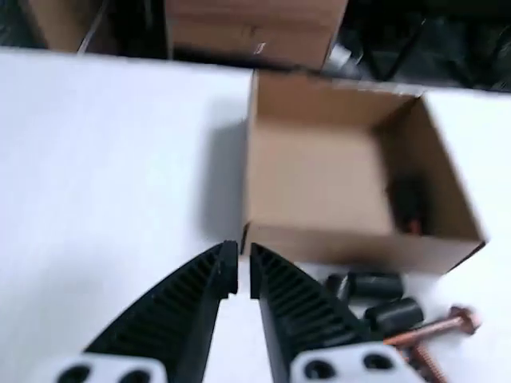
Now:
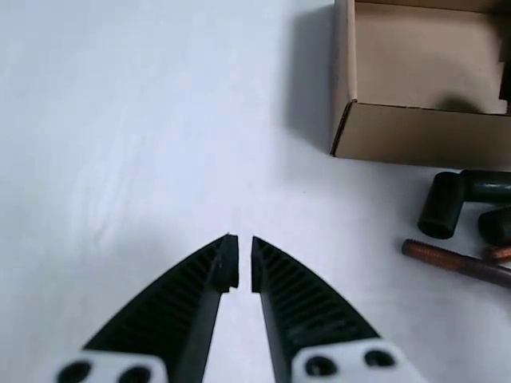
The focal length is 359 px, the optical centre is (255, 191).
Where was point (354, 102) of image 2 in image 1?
[252, 222]
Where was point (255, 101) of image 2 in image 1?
[175, 208]
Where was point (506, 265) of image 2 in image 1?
hidden
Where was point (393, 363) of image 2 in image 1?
on the gripper
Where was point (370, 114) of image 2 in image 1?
[266, 230]
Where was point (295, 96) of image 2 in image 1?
[211, 202]
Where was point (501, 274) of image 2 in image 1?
hidden
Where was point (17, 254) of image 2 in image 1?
out of view
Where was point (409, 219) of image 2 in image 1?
hidden
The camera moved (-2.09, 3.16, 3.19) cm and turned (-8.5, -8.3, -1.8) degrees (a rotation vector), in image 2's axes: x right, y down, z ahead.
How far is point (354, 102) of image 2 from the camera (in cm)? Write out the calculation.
Same point in image 1: (252, 222)
Lens distortion: small
Corrected for the turn = (252, 222) rotated by (8.5, 8.3, 1.8) degrees = (304, 169)
Shift in y = 169 − 102 = 67 px
Pixels from centre = 169 − 191 = -22 px
Depth = (focal length × move down − pixels from centre × move ahead) ÷ shift = (359 × 3.16 − (-22) × 3.19) ÷ 67 = (1134.44 − (-70.18)) ÷ 67 = 1204.62 ÷ 67 = 18.0 cm
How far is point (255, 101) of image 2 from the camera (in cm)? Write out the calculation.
Same point in image 1: (175, 208)
Lens distortion: small
Corrected for the turn = (175, 208) rotated by (8.5, 8.3, 1.8) degrees = (228, 153)
Shift in y = 153 − 101 = 52 px
Pixels from centre = 153 − 191 = -38 px
Depth = (focal length × move down − pixels from centre × move ahead) ÷ shift = (359 × 3.16 − (-38) × 3.19) ÷ 52 = (1134.44 − (-121.22)) ÷ 52 = 1255.66 ÷ 52 = 24.1 cm
